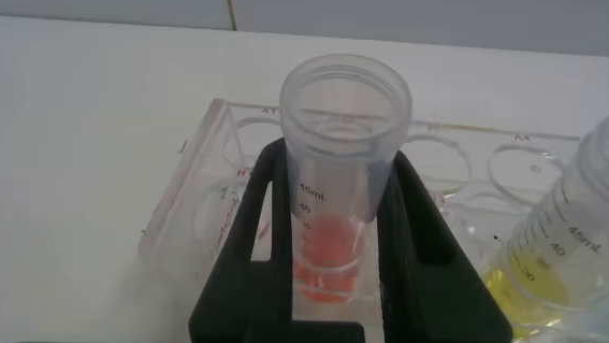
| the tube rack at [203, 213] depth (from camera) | 5.2 inches |
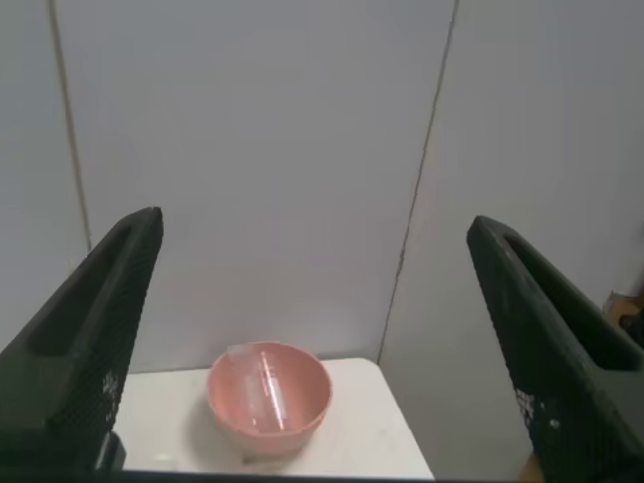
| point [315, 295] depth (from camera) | 23.8 inches |
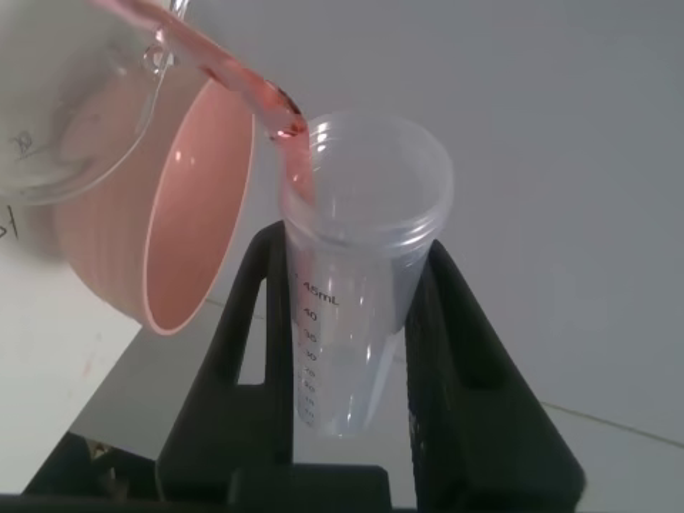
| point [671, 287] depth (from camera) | 14.6 inches |
